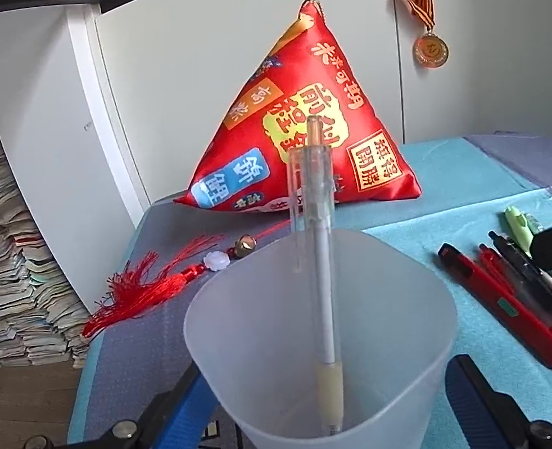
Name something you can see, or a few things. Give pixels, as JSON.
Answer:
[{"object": "red pyramid cushion", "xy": [302, 126]}, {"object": "single clear-barrelled pen", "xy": [325, 306]}]

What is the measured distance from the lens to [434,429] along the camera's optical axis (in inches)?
4.96

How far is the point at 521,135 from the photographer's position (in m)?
0.41

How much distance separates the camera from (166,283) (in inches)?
10.07

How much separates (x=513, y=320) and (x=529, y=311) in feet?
0.04

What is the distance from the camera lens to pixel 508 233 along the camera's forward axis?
0.752 ft

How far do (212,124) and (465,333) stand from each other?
0.54 metres

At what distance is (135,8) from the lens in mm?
477

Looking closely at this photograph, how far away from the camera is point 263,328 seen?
11.2 cm

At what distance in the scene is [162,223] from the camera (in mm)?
367

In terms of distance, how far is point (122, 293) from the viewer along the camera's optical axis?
0.875 feet

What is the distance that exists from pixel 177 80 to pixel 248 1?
0.580 feet

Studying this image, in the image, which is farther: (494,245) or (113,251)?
(113,251)

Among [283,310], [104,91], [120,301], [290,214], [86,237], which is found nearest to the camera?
[283,310]

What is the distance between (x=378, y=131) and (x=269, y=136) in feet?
0.32

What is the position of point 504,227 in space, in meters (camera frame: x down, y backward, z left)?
(-0.002, -0.236, -0.184)

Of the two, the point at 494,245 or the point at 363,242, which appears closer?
the point at 363,242

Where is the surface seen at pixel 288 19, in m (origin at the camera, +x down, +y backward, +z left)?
(-0.344, -0.508, -0.005)
